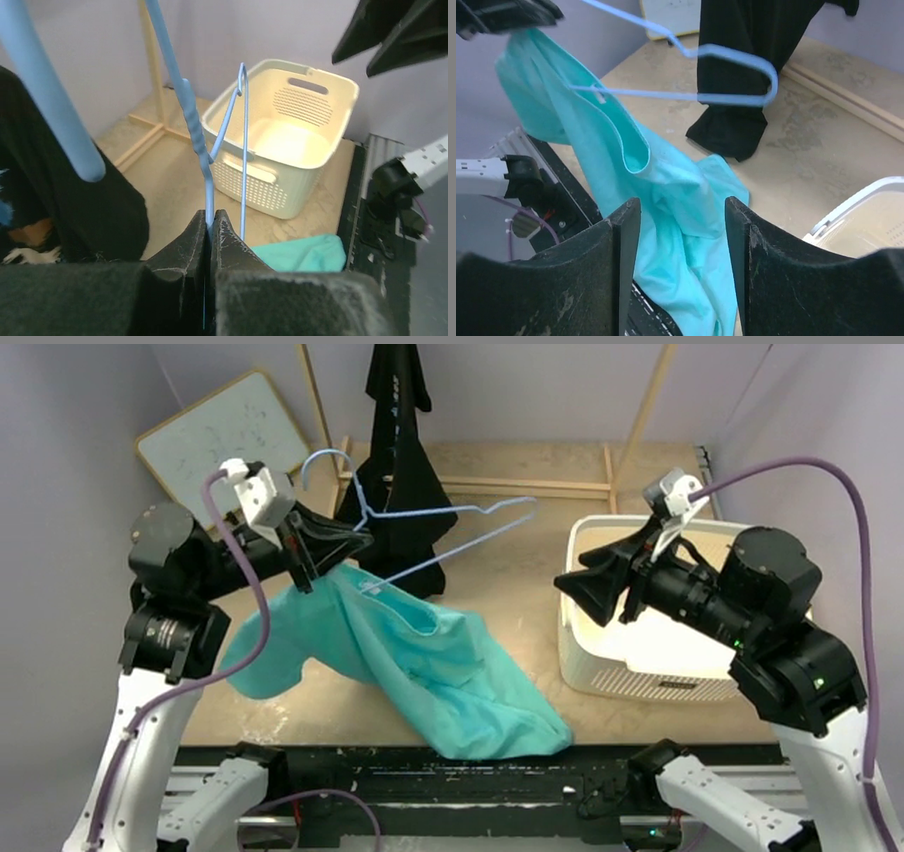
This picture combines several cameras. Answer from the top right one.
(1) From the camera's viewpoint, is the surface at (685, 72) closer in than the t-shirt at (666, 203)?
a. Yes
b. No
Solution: b
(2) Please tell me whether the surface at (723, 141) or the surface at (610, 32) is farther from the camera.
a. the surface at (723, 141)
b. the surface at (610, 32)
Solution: b
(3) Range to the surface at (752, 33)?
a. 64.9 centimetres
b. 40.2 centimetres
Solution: b
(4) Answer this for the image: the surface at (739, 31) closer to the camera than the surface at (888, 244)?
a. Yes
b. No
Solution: a
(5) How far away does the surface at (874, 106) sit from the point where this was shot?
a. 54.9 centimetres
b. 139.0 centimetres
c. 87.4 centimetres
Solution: a
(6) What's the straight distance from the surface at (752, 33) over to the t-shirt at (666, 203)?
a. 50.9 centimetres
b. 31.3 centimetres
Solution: b
